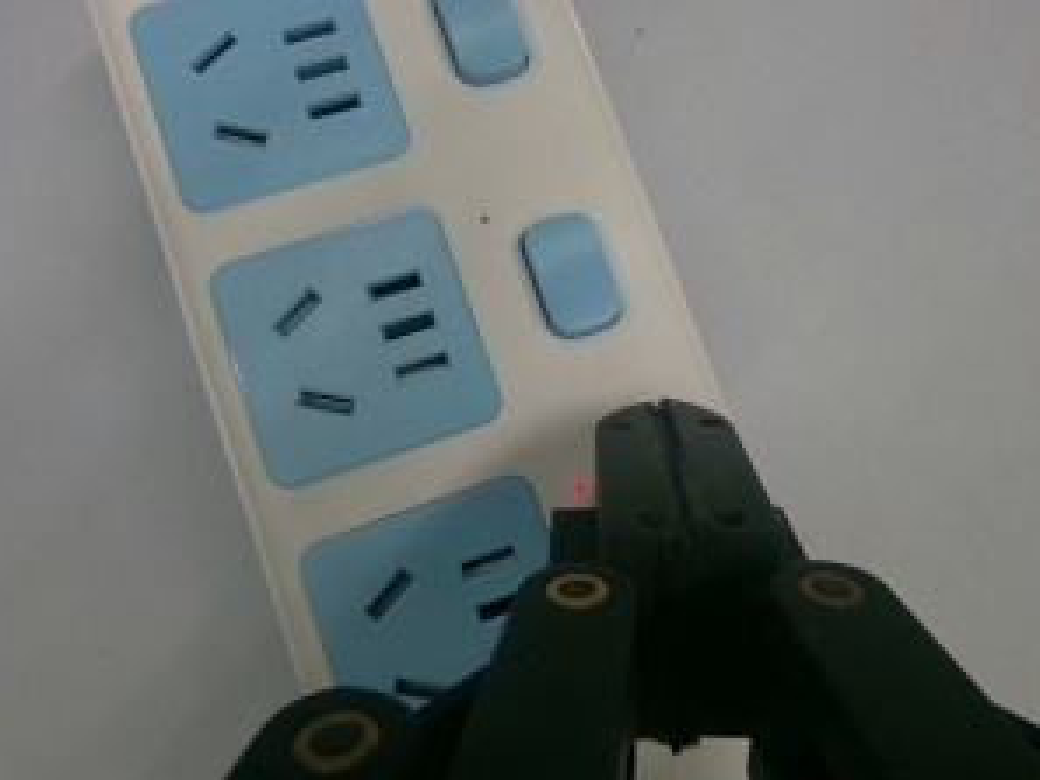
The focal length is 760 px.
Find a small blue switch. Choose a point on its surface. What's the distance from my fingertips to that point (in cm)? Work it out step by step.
Where the fingertips would meet: at (653, 470), depth ≈ 11.4 cm
Small blue switch: at (569, 271), depth ≈ 11.5 cm
Forward = object depth − fingertip depth = 11.5 − 11.4 = 0.1 cm
Right of the fingertips ≈ -1.3 cm
Down from the fingertips ≈ -3.0 cm
Straight-line distance = √(forward² + right² + down²) = √(0.1² + (-1.3)² + (-3.0)²) = 3.3 cm
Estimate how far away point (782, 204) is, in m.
0.150
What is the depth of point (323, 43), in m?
0.116
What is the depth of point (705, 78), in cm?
15.2
